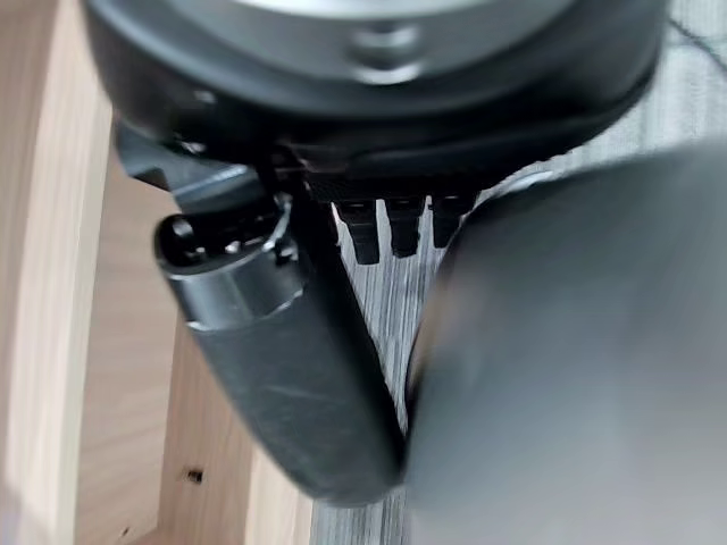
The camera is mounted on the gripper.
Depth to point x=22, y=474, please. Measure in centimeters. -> 28.4 centimeters
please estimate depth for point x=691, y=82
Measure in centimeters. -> 46.0 centimeters
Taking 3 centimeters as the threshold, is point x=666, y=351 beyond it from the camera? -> Yes
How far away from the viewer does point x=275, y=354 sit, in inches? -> 2.6 inches
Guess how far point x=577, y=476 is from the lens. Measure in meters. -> 0.071 meters
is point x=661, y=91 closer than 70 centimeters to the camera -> Yes
